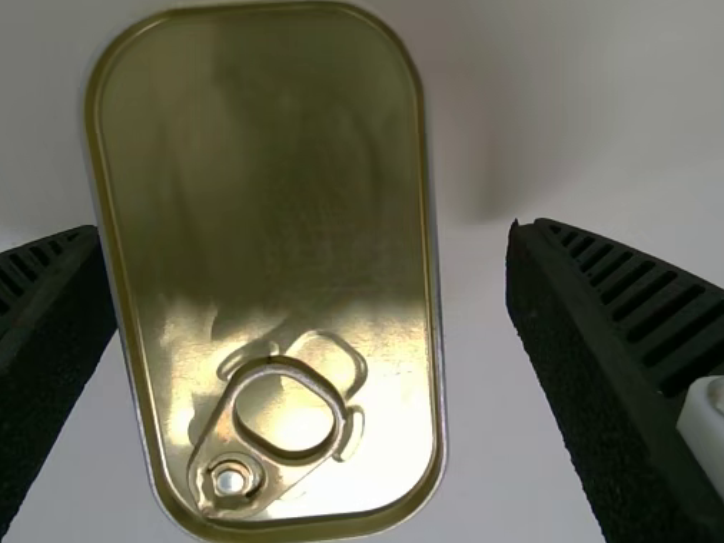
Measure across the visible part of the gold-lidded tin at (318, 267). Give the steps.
True size ≈ 5.6 cm
Endpoints: (111, 287), (435, 256)
Apparent size = √((435 - 111)² + (287 - 256)²) = 325 px
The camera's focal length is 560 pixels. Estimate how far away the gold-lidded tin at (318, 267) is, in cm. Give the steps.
Distance from the camera = focal length · true size / apparent size = 560 · 5.6 / 325 = 9.6 cm
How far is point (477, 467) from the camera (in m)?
0.16
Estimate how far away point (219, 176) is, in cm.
9.3
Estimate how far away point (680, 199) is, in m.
0.15
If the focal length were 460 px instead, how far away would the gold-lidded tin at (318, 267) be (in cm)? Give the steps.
Distance from the camera = focal length · true size / apparent size = 460 · 5.6 / 325 = 7.9 cm
